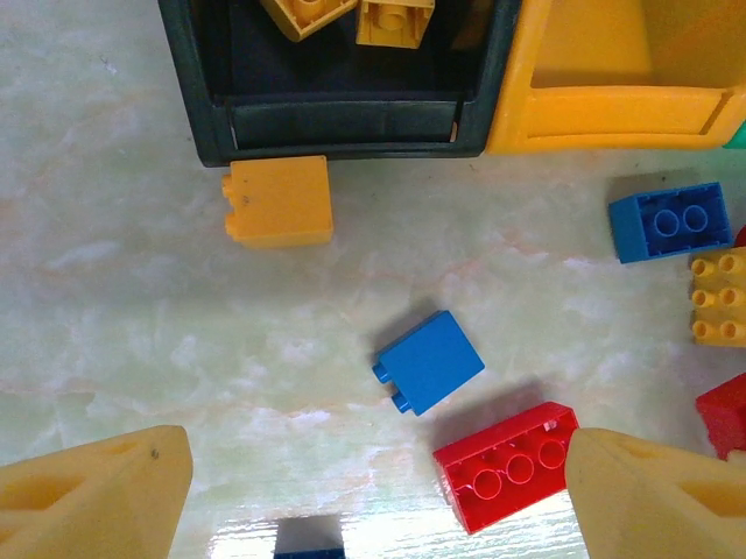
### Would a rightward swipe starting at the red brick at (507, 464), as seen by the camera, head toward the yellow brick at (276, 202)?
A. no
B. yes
A

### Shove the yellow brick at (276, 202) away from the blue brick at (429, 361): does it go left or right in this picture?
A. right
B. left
B

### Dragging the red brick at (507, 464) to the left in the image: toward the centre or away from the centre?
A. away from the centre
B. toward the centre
B

